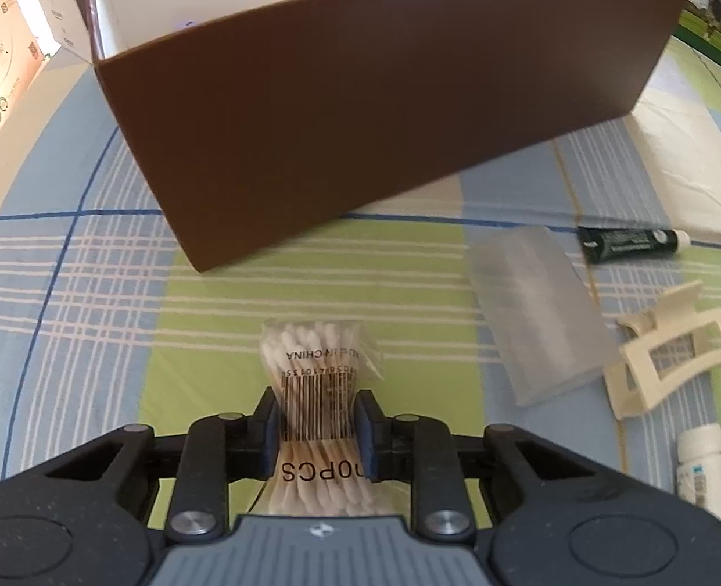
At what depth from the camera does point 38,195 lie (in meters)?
0.219

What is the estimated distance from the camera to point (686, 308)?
0.556ft

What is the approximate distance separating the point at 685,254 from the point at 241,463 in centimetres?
27.8

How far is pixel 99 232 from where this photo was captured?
0.208 meters

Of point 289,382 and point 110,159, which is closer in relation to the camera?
point 289,382

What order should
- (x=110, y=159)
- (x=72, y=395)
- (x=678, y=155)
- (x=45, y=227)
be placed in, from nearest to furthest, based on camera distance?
(x=72, y=395) → (x=45, y=227) → (x=110, y=159) → (x=678, y=155)

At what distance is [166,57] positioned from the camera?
3.89 inches

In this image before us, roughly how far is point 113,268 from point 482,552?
0.211 meters

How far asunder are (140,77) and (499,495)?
0.139 meters

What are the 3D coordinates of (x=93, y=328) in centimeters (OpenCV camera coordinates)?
(-12.9, 1.7, 18.2)

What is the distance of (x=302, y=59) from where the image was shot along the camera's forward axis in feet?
0.402

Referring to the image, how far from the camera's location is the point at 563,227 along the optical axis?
0.222m

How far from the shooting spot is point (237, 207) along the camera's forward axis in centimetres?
17.0

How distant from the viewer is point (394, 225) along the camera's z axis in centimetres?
21.7

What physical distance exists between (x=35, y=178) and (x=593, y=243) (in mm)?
352

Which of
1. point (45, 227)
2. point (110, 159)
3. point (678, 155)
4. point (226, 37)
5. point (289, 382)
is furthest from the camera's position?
point (678, 155)

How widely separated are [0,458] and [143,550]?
0.178 m

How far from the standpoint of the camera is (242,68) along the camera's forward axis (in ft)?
0.379

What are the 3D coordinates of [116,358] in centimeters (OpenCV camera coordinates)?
(-11.2, 3.1, 17.6)

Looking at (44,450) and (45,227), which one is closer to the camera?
(44,450)

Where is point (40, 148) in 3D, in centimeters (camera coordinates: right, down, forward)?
(-22.9, -10.6, 23.8)

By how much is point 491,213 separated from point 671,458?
162mm
